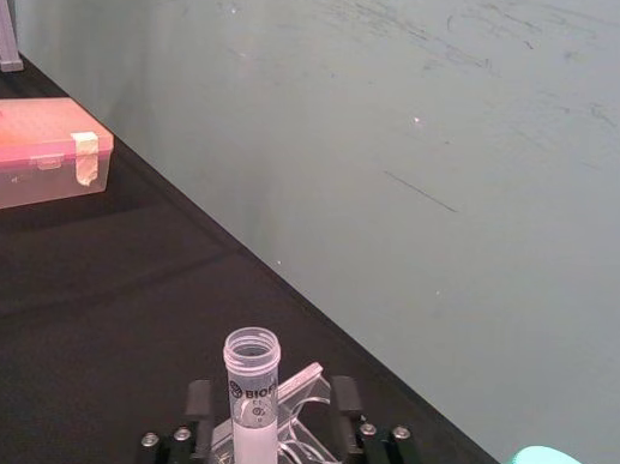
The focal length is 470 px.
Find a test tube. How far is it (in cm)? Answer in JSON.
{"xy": [251, 348], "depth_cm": 15.7}
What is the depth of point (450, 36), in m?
0.57
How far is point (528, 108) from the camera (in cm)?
53.5
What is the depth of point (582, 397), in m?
0.57
